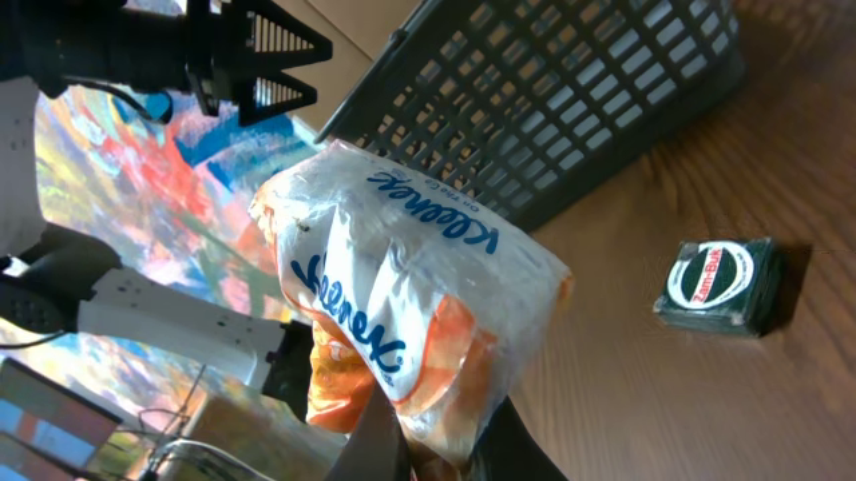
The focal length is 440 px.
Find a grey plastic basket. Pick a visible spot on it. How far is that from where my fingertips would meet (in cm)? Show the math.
Where the fingertips would meet: at (423, 397), depth: about 9.5 cm
Grey plastic basket: at (522, 92), depth: about 43.1 cm
Forward = object depth - fingertip depth = 43.1 - 9.5 = 33.6 cm
Right of the fingertips: about 9.8 cm
Down from the fingertips: about -18.0 cm
Total distance = sqrt(forward^2 + right^2 + down^2) = sqrt(33.6^2 + 9.8^2 + (-18.0)^2) = 39.4 cm
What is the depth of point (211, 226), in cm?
111.6
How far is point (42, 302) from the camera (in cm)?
40.5
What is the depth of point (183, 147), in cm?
99.4
